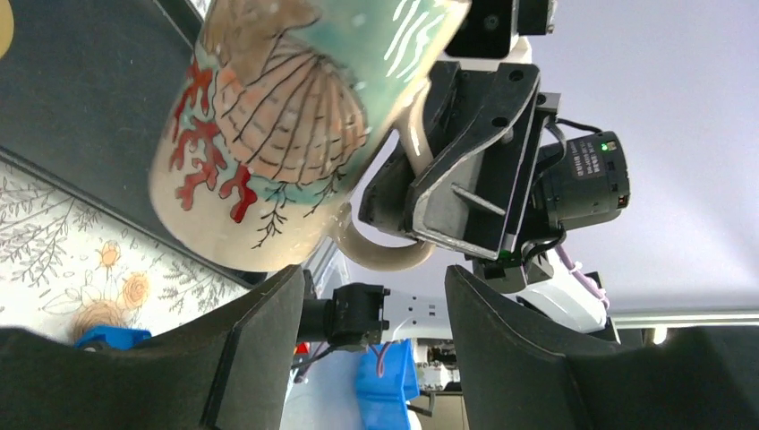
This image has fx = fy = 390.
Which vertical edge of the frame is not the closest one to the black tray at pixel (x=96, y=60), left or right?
Right
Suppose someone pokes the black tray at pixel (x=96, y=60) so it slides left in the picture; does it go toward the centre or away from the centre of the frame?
Away from the centre
